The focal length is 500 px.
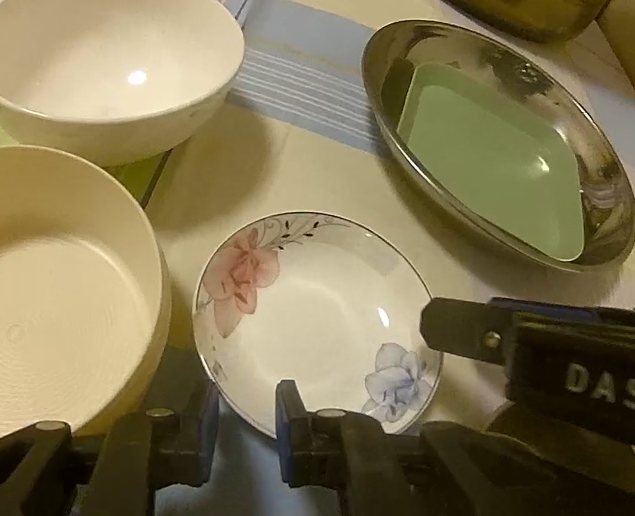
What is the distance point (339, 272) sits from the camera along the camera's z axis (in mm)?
233

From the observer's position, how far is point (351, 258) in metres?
0.23

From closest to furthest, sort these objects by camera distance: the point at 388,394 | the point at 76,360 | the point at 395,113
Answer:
the point at 76,360 < the point at 388,394 < the point at 395,113

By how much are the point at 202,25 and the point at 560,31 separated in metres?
0.40

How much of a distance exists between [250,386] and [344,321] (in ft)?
0.17

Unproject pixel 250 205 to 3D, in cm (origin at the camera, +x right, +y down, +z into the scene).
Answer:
(-3.3, -2.6, 24.1)

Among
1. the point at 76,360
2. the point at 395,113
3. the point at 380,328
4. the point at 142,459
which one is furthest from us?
the point at 395,113

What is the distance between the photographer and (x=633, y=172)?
1.322 feet

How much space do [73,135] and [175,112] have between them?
0.04 meters

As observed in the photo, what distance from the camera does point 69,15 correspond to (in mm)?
215

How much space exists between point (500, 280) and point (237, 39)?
0.19m

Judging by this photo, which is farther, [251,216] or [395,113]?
[395,113]

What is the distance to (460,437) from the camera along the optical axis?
9.0 cm

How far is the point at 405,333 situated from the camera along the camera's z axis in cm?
22.2

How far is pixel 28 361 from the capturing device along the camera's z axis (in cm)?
16.8

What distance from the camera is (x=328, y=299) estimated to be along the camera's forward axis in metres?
0.23

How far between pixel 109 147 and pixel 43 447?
0.14m

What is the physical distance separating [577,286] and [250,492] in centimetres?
23.5

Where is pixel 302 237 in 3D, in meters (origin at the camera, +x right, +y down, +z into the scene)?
(-0.007, -0.009, 0.226)

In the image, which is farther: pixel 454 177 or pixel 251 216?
pixel 454 177

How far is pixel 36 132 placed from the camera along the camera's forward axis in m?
0.17

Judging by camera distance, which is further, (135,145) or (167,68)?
(167,68)

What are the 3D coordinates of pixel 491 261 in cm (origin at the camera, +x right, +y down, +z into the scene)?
(9.9, 0.2, 27.3)
